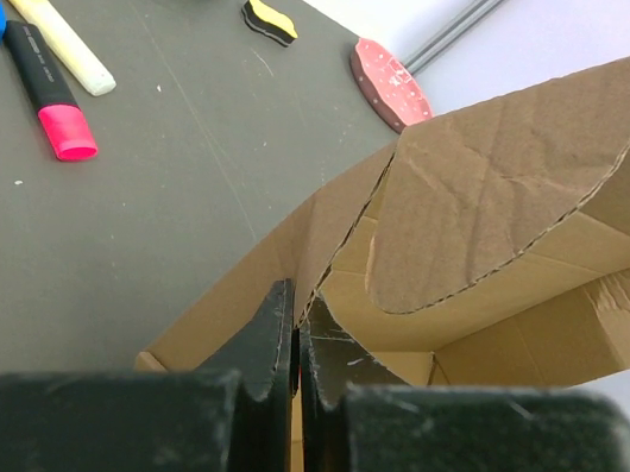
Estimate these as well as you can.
Tell me how wide the marker @ [54, 102] is. (in inches) Reply in plain English.
A grasp on the marker @ [54, 102] requires a jaw opening of about 1.0 in.
Find the real distance, not the image one, between the brown cardboard box @ [460, 247] and the marker @ [54, 102]. (in inches) Reply in plain English.
A string stretched from the brown cardboard box @ [460, 247] to the marker @ [54, 102] would measure 11.0 in.
Of the brown cardboard box and the marker @ [54, 102], which lies nearer to the camera? Reply in plain English.
Comparing the brown cardboard box and the marker @ [54, 102], the smaller distance from the camera belongs to the brown cardboard box.
